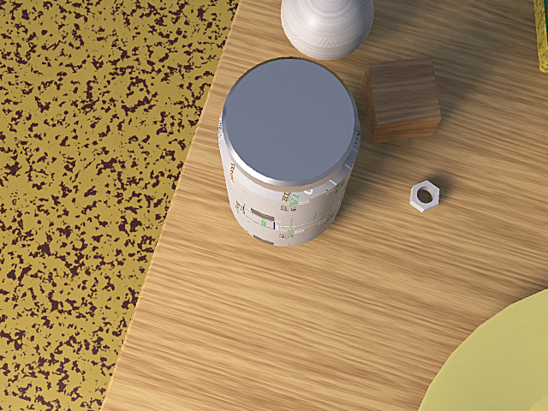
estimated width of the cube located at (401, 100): 5 centimeters.
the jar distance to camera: 42 centimeters.
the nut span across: 2 centimeters.
